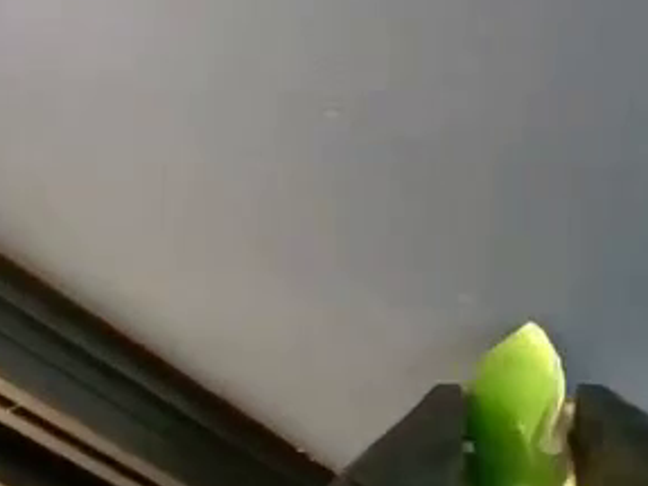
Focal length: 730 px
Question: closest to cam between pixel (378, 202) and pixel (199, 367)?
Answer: pixel (378, 202)

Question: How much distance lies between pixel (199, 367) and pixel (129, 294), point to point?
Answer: ~0.026 metres

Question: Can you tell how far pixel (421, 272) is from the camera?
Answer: ~0.128 metres

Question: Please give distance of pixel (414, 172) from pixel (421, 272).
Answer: ~0.023 metres

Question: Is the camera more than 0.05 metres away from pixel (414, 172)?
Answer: yes

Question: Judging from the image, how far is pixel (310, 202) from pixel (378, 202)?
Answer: ~0.012 metres

